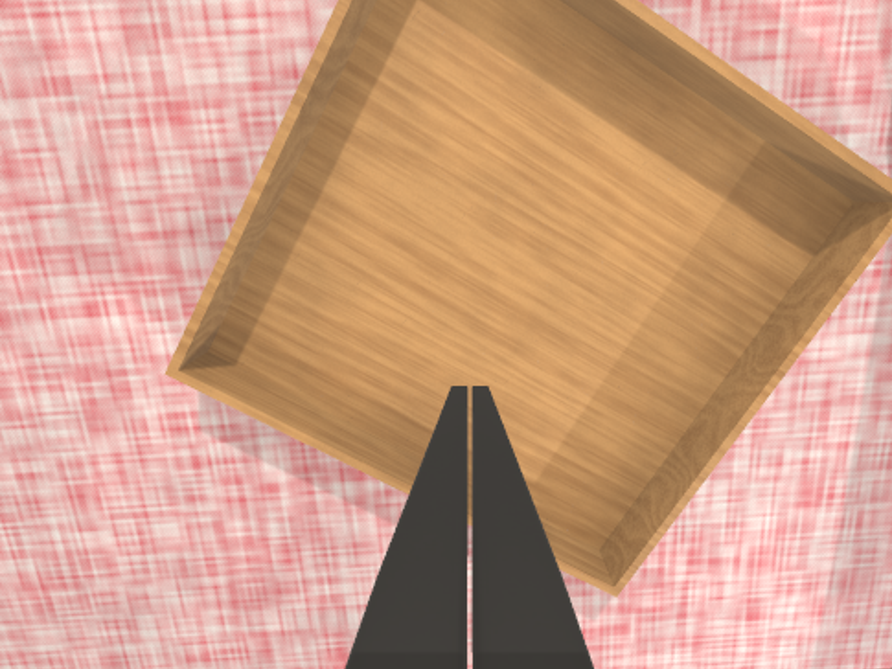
Query: Which horizontal and vertical shift centers the end effector on the tray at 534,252 (cm)?
Result: right: 3.1, then up: 1.5
Query: Which horizontal and vertical shift centers the end effector on the surface at 184,640 (cm)?
Result: left: 16.5, then down: 20.6
Query: Which horizontal and vertical shift centers the end effector on the surface at 635,265 (cm)?
Result: right: 7.9, then up: 0.9
Query: Which horizontal and vertical shift centers the end effector on the surface at 618,138 (cm)?
Result: right: 6.7, then up: 6.6
